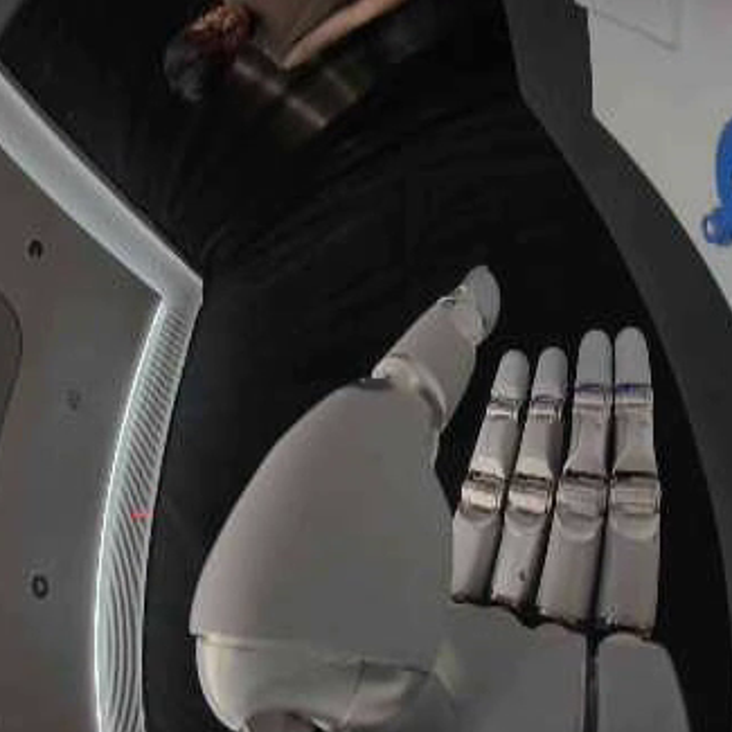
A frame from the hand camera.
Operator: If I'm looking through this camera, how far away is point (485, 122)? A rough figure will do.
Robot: approximately 94 cm
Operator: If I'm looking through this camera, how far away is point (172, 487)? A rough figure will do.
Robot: approximately 122 cm
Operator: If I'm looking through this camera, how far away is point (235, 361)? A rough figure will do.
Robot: approximately 122 cm
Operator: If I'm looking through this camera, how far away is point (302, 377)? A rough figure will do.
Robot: approximately 92 cm
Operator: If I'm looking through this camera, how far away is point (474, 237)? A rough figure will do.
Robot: approximately 76 cm
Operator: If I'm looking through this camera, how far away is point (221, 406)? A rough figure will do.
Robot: approximately 116 cm
